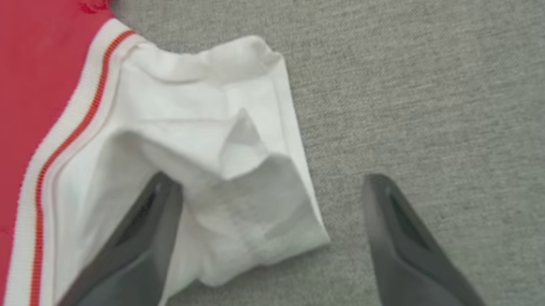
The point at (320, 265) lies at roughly 13 centimeters from the camera.
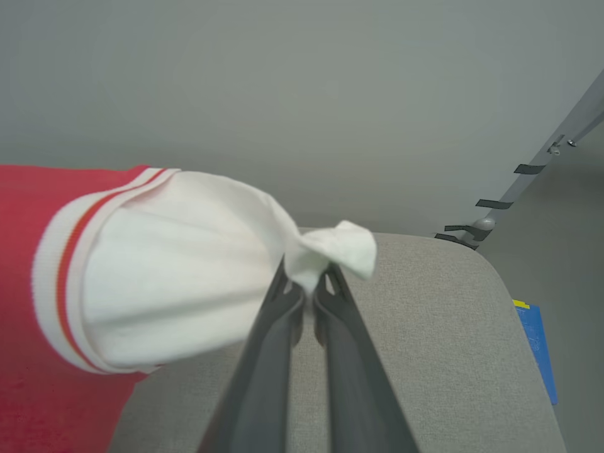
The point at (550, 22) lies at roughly 36 centimeters from the camera.
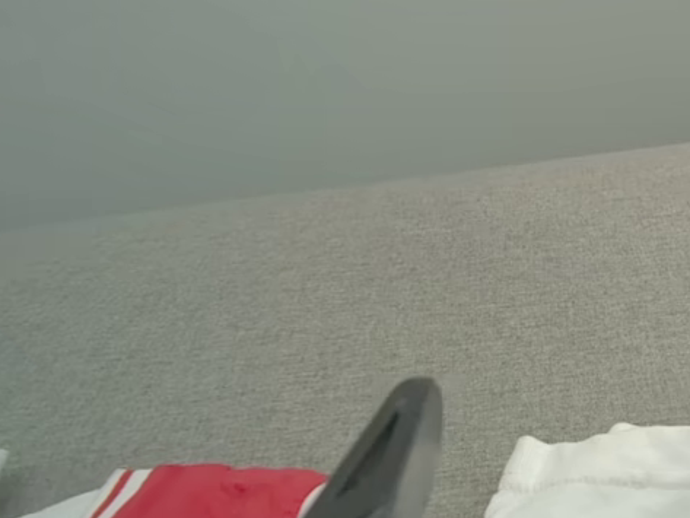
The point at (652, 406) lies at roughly 22 centimeters from the camera.
